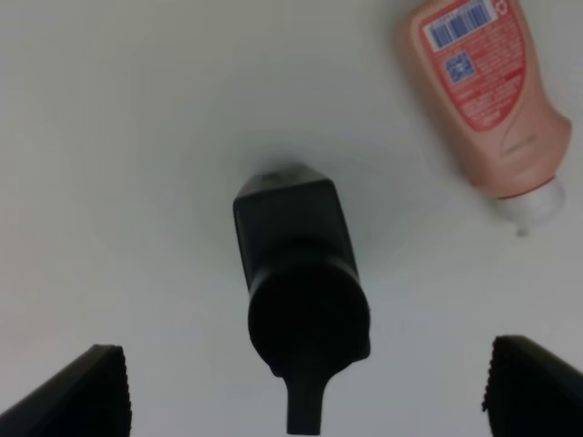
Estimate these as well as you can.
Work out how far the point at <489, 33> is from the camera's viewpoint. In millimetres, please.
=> 223 millimetres
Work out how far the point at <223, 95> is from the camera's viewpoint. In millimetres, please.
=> 252 millimetres
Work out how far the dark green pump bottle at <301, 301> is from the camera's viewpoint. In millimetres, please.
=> 133 millimetres
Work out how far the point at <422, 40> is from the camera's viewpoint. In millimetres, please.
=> 224 millimetres
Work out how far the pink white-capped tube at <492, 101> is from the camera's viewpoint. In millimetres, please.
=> 229 millimetres
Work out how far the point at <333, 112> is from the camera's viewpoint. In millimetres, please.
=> 256 millimetres
